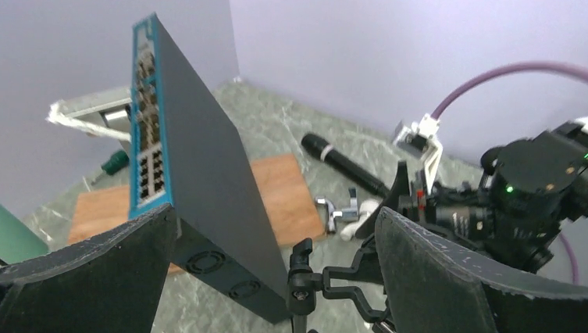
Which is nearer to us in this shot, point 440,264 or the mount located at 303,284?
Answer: point 440,264
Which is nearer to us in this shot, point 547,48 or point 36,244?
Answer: point 36,244
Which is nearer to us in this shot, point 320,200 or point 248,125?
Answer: point 320,200
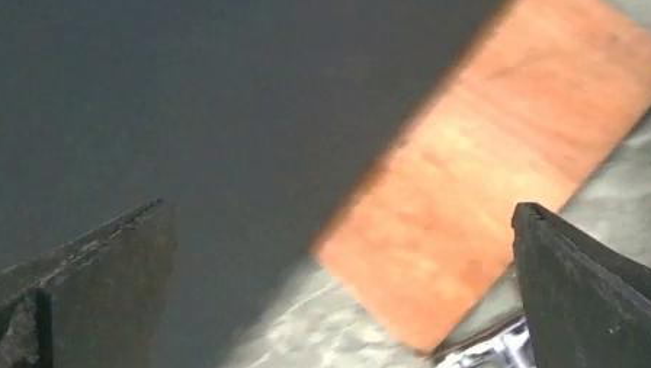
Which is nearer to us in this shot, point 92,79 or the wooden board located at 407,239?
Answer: point 92,79
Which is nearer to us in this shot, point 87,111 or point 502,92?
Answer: point 87,111
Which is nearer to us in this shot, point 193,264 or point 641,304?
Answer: point 641,304
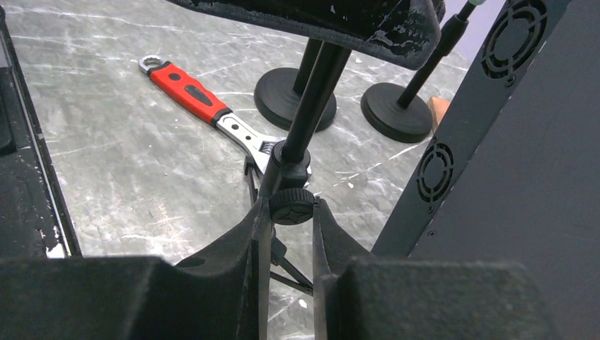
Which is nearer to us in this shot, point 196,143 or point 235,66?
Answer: point 196,143
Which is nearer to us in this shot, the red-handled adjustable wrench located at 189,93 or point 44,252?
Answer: point 44,252
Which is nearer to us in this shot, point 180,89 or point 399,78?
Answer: point 180,89
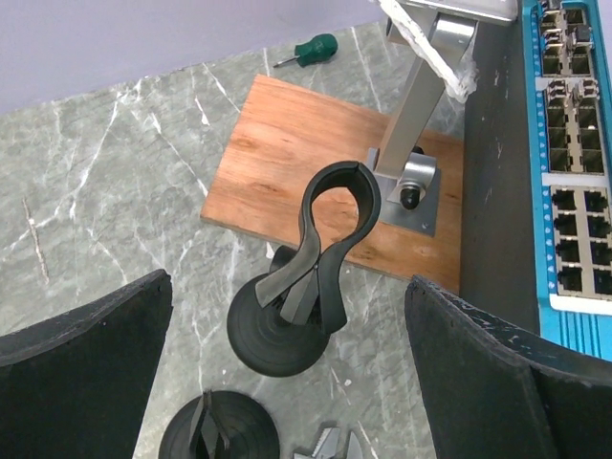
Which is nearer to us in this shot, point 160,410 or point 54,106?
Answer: point 160,410
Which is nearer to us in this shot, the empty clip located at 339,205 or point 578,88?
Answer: point 578,88
